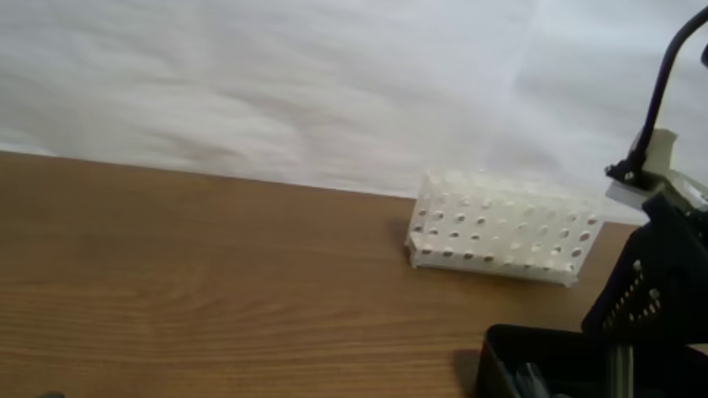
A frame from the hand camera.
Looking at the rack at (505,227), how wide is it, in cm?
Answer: Close to 10.0 centimeters.
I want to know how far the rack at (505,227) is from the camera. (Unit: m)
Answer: 0.476 meters or so.
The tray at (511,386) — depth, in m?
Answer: Roughly 0.306 meters.
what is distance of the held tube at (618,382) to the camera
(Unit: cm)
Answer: Its depth is about 31.4 centimeters.
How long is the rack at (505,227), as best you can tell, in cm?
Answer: Looks like 18.5 centimeters.
